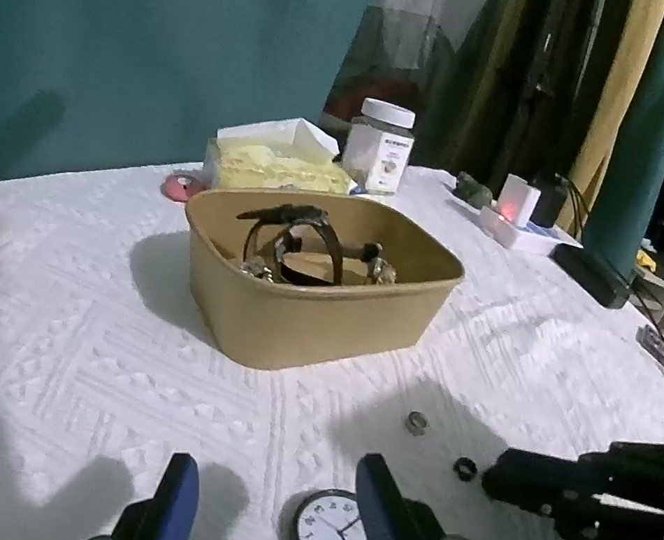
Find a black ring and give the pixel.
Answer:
(465, 469)

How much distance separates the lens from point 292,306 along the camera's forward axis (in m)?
0.196

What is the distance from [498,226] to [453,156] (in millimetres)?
883

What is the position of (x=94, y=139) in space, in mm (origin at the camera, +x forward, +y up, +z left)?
(375, 143, 231)

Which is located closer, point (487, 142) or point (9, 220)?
point (9, 220)

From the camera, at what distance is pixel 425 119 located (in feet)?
4.802

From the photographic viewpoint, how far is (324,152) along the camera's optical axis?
1.247 feet

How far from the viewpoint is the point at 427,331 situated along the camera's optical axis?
0.300 metres

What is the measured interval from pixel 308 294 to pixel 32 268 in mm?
188

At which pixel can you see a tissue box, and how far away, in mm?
(273, 157), 376 mm

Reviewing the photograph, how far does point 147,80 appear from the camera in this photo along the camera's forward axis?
1.202 feet

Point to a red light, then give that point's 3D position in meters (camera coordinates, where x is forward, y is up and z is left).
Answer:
[504,212], at (0.546, 0.085, -0.233)

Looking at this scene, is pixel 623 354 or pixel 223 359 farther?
pixel 623 354

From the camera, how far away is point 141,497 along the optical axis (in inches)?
5.29

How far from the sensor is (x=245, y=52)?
40.1 centimetres

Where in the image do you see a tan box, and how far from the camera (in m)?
[322, 325], 0.214 m

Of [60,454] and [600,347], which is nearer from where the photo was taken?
[60,454]

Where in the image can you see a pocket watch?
[336,531]

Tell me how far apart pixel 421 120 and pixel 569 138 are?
0.562 metres

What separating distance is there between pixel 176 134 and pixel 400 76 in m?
1.164

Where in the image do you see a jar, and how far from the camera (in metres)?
(381,147), 0.502 metres

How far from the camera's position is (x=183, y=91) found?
39.7 centimetres

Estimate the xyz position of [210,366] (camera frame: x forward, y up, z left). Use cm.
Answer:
(20.9, -4.8, 6.2)
